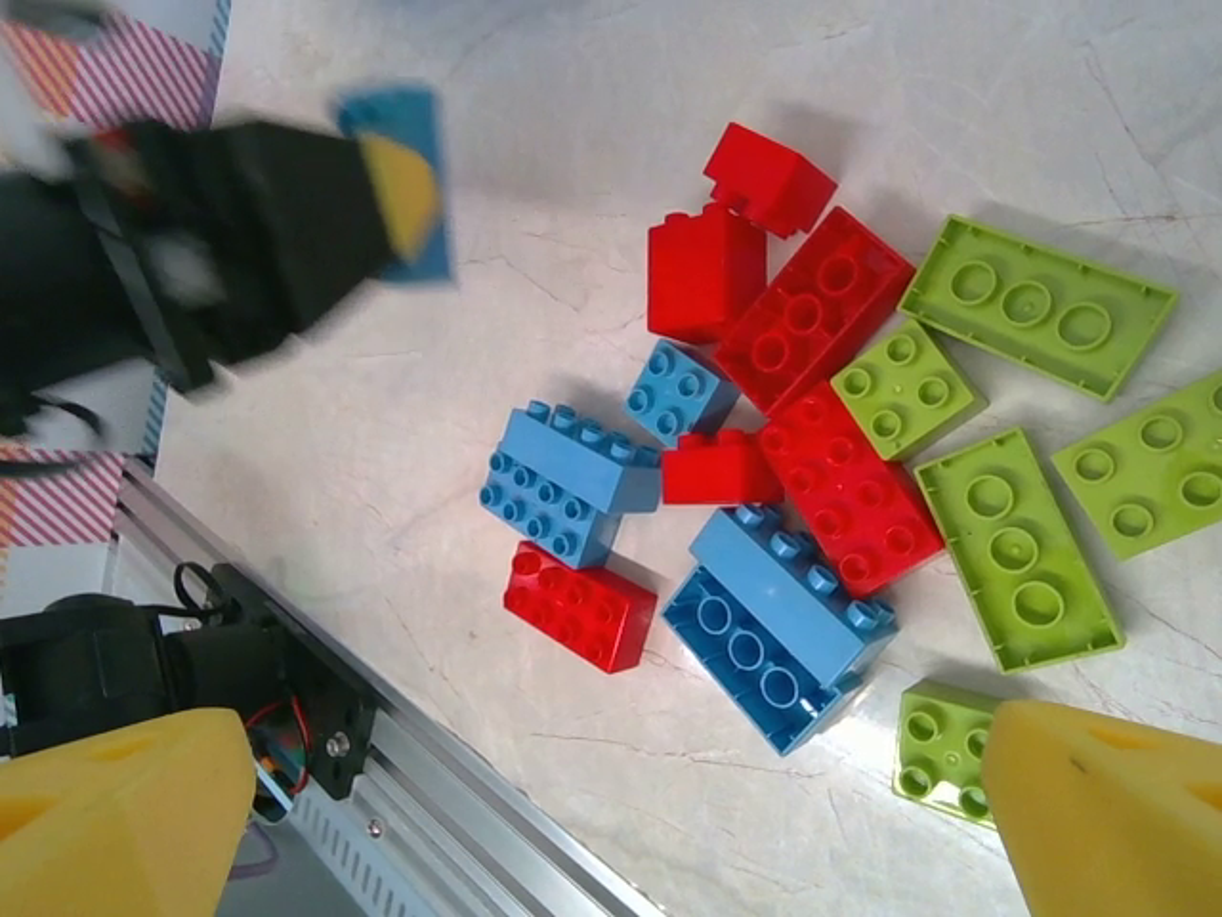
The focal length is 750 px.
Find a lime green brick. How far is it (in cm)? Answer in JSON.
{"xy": [1075, 319], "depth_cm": 20.5}
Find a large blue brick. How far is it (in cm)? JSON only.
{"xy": [783, 698], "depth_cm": 24.4}
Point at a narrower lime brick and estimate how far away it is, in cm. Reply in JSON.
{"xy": [905, 392], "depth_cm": 22.3}
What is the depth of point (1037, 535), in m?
0.21
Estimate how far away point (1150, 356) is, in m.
0.20
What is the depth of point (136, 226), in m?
0.17
